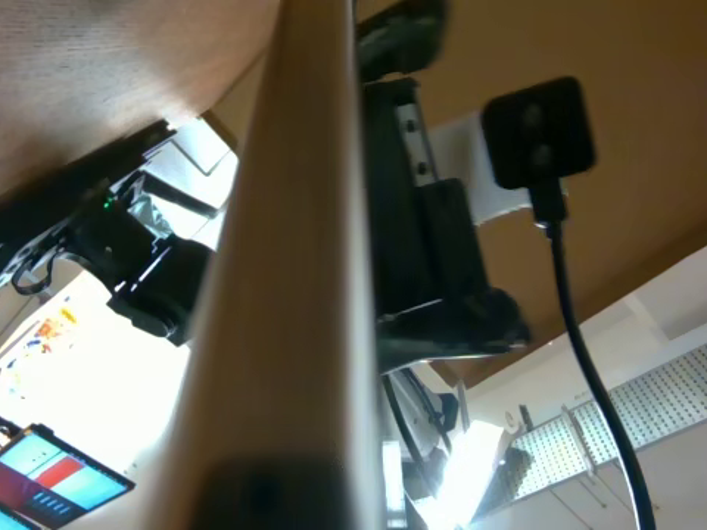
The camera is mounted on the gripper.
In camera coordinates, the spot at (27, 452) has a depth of 143.6 centimeters.
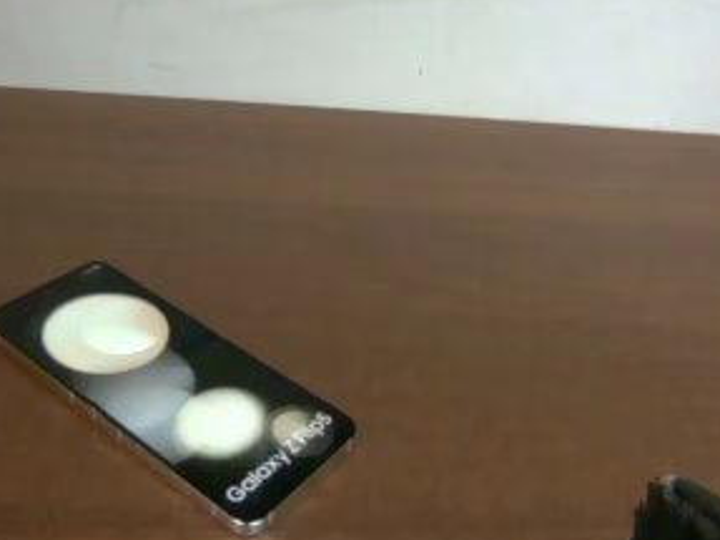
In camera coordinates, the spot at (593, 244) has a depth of 50.7 centimeters.
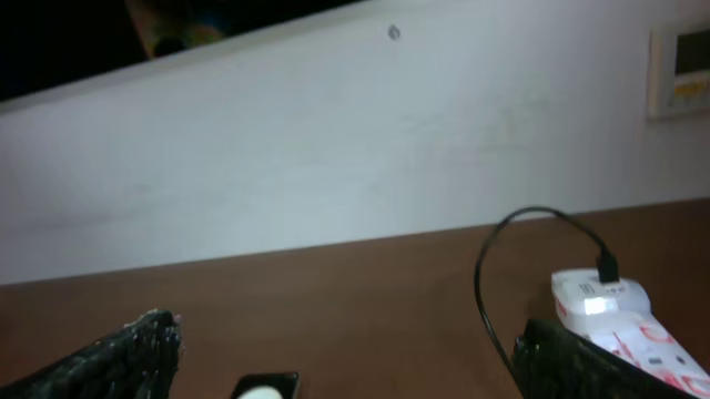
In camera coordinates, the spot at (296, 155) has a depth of 64.5 centimeters.
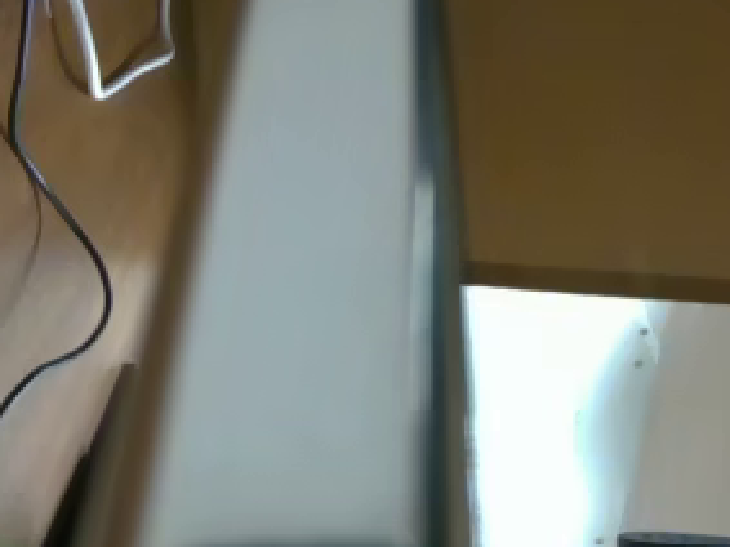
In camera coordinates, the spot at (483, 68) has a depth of 87.1 centimeters.
